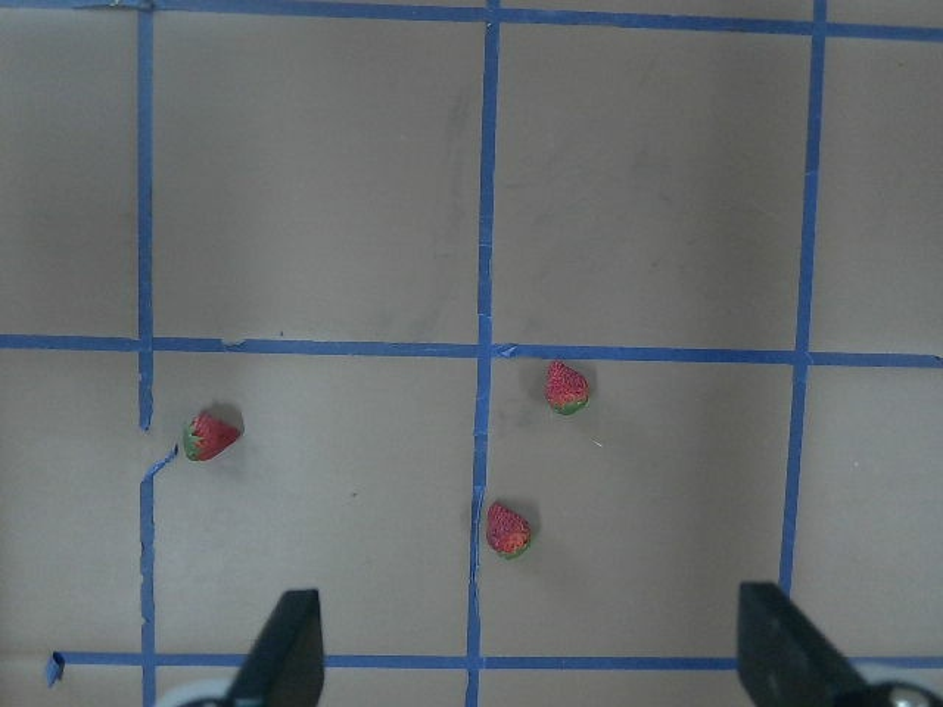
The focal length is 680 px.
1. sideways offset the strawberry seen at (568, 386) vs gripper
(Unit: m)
0.051m right
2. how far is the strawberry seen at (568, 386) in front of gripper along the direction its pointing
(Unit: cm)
32.3cm
